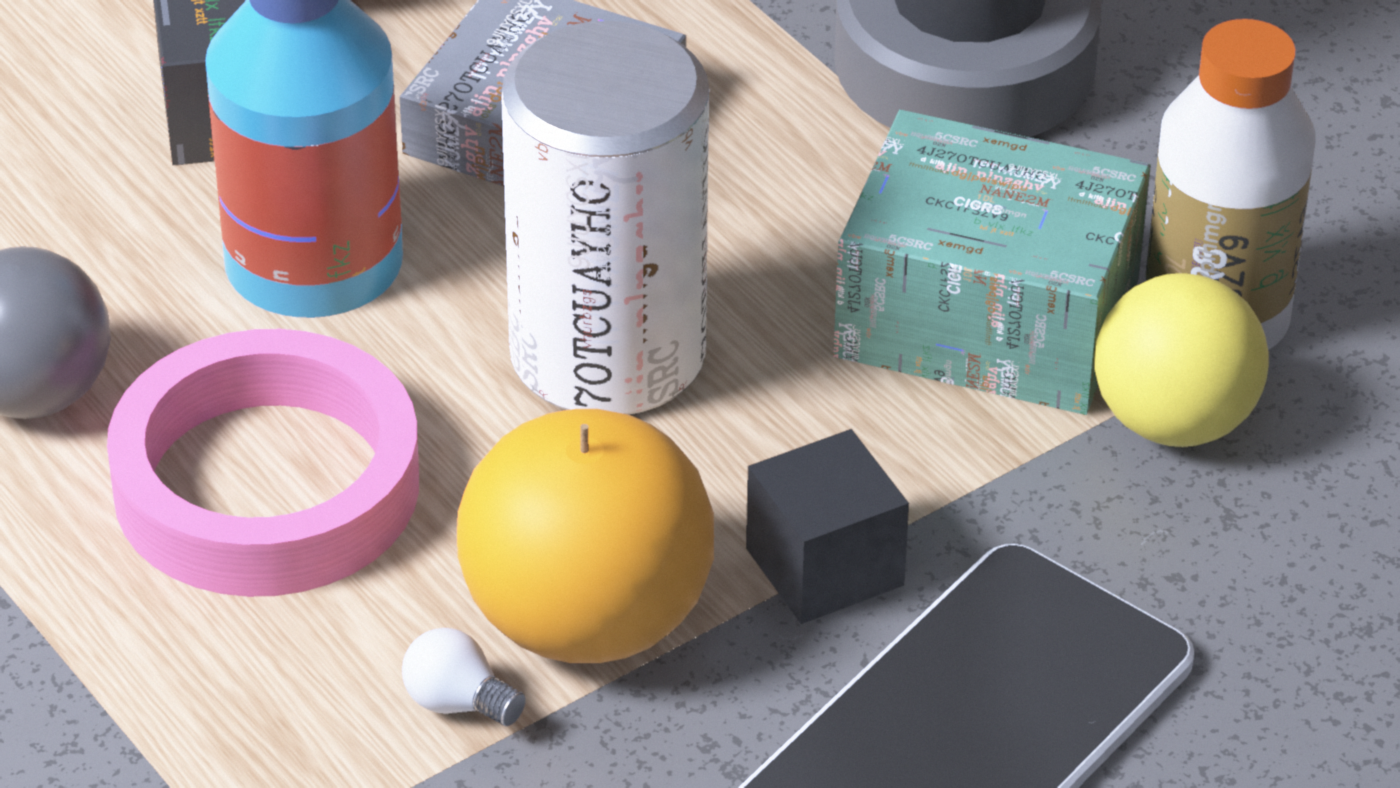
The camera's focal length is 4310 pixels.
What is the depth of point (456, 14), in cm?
158.9
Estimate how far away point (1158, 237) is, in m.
1.442
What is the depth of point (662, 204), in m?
1.373
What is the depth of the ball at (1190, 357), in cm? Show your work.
True size: about 5.6 cm
Endpoints: (1098, 382), (1265, 337)
Size in the image = sqrt((1265 - 1098)^2 + (382 - 337)^2) = 173 px
Distance from the camera = focal length * true size / size in the image = 4310 * 5.6 / 173 = 139.5 cm
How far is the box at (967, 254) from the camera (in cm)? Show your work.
True size: about 10.0 cm
Endpoints: (845, 226), (1127, 291)
Size in the image = sqrt((1127 - 845)^2 + (291 - 226)^2) = 289 px
Distance from the camera = focal length * true size / size in the image = 4310 * 10.0 / 289 = 149.1 cm
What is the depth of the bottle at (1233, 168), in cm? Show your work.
True size: about 8.8 cm
Endpoints: (1218, 280), (1254, 20)
Size in the image = sqrt((1254 - 1218)^2 + (280 - 20)^2) = 262 px
Distance from the camera = focal length * true size / size in the image = 4310 * 8.8 / 262 = 144.8 cm
